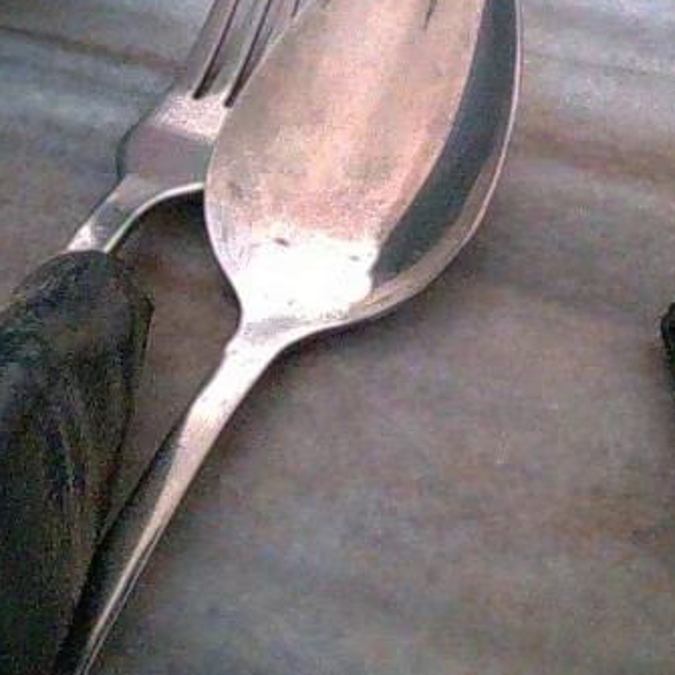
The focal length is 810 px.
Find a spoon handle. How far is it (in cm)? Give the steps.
Position in the image: (136, 530)
Edges: (60, 668), (258, 333)
Apparent span = √((258 − 60)² + (668 − 333)²) = 389 px
Actual span ≈ 4.2 cm
Depth = focal length × actual span ÷ apparent span = 810 × 4.2 ÷ 389 = 8.7 cm
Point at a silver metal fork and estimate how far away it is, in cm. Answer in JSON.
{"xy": [168, 148], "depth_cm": 12.6}
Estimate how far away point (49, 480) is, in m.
0.07
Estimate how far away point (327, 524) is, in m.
0.09
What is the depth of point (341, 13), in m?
0.12
